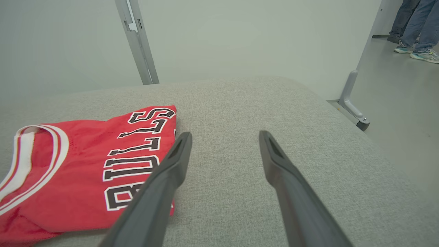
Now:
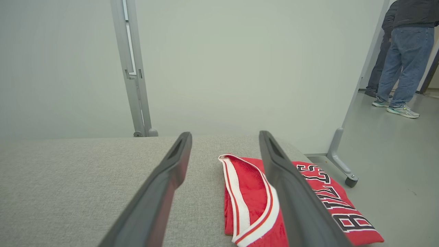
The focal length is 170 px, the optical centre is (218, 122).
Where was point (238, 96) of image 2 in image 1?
[244, 41]
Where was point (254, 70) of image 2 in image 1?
[260, 9]
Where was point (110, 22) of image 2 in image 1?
out of view
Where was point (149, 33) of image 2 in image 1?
out of view
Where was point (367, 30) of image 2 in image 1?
out of view
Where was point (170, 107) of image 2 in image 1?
[175, 59]
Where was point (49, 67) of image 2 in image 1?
[51, 27]
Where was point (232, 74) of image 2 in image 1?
[236, 15]
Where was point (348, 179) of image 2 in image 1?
[360, 122]
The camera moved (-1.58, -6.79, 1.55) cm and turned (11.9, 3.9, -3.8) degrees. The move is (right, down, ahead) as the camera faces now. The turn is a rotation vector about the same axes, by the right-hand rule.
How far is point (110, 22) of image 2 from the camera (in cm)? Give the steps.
Same point in image 1: out of view, so can't triangulate
Depth by eye ≈ 58.3 cm
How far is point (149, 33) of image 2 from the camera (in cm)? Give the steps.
Same point in image 1: out of view, so can't triangulate
Depth by eye ≈ 62.3 cm
